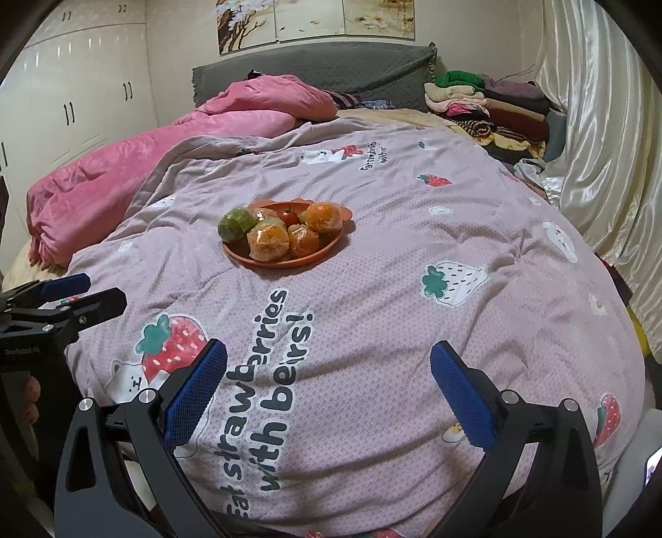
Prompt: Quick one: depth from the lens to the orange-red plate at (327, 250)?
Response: Close to 27.6cm.

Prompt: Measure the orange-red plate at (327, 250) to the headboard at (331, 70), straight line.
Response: Approximately 205.6cm.

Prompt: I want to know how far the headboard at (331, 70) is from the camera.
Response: 156.9cm from the camera.

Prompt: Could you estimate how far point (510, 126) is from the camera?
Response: About 114.2cm.

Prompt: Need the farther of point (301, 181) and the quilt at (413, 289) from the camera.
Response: Point (301, 181) is deeper.

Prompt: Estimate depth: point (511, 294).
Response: About 21.8cm.

